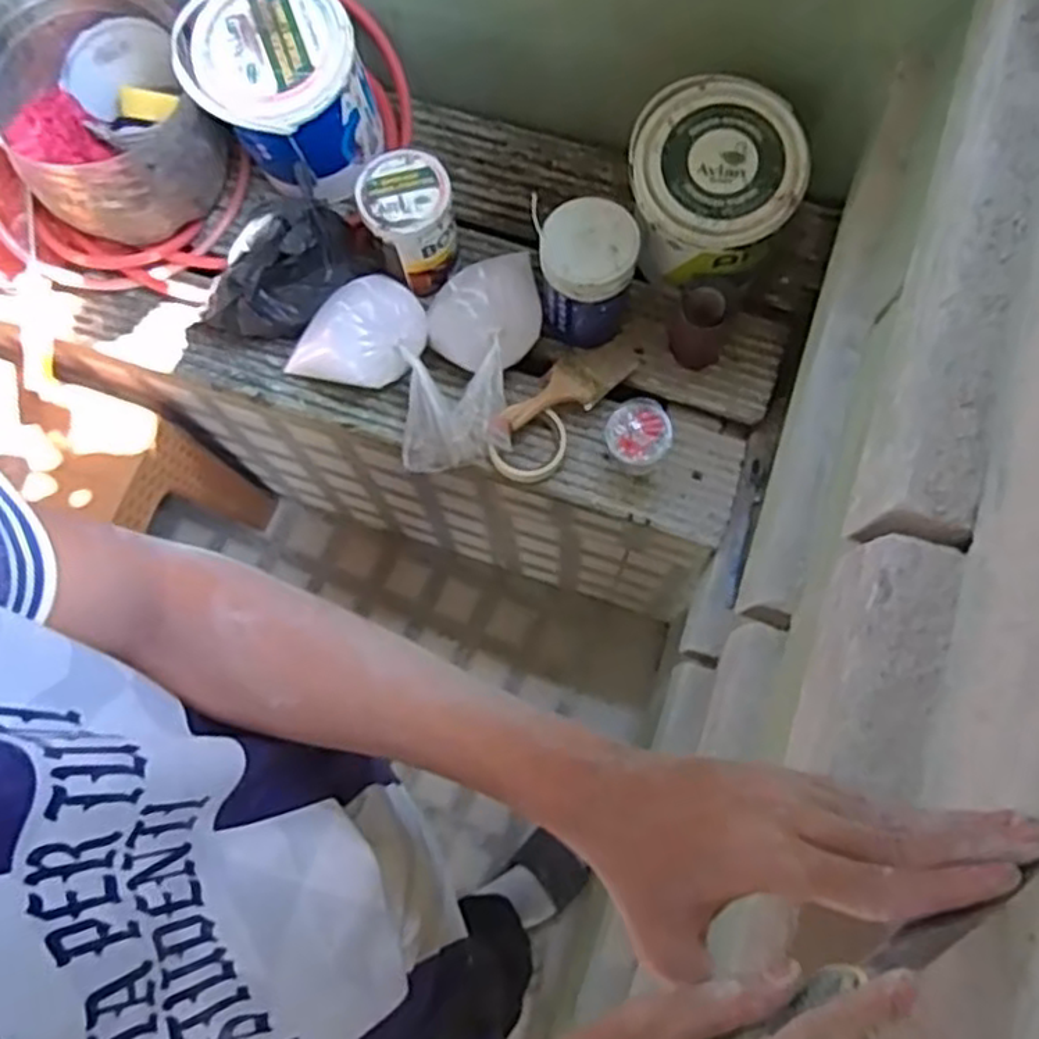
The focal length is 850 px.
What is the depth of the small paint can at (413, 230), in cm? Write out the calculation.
Endpoints: (415, 149), (416, 295)
Physical size ≈ 18.0 cm
Size in the image = √((416 − 415)² + (295 − 149)²) = 146 px
Distance = focal length × physical size ÷ size in the image = 850 × 18.0 ÷ 146 = 104.8 cm
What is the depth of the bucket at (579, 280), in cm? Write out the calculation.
Endpoints: (582, 196), (599, 346)
Physical size ≈ 18.0 cm
Size in the image = √((599 − 582)² + (346 − 196)²) = 151 px
Distance = focal length × physical size ÷ size in the image = 850 × 18.0 ÷ 151 = 101.3 cm
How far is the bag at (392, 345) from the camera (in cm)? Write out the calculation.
Endpoints: (327, 299), (507, 446)
Physical size ≈ 28.0 cm
Size in the image = √((507 − 327)² + (446 − 299)²) = 232 px
Distance = focal length × physical size ÷ size in the image = 850 × 28.0 ÷ 232 = 102.6 cm
